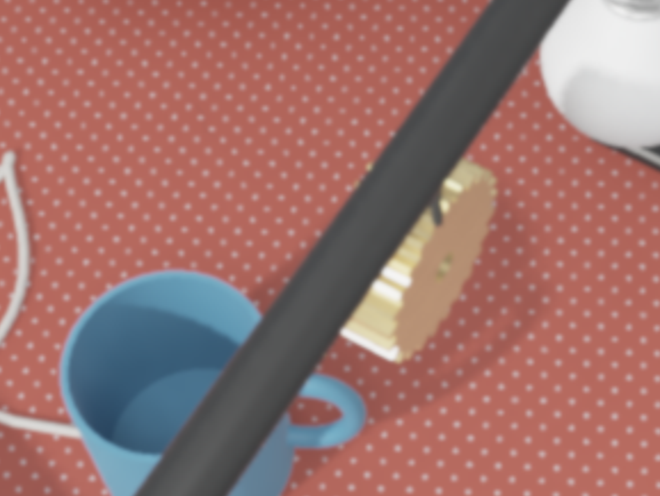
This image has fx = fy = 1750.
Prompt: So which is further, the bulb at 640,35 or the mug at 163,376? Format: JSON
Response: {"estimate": "mug"}

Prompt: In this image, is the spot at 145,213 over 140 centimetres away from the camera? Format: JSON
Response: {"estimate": false}

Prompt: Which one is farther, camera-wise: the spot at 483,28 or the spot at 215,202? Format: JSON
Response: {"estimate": "spot at 215,202"}

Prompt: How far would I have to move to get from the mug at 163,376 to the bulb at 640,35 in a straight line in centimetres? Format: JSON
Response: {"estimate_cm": 41.1}

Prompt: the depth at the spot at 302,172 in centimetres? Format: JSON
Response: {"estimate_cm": 88.8}

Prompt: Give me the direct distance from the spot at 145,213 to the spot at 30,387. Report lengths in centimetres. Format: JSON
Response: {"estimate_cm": 10.6}

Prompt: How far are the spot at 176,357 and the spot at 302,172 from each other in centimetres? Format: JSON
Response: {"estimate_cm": 12.6}

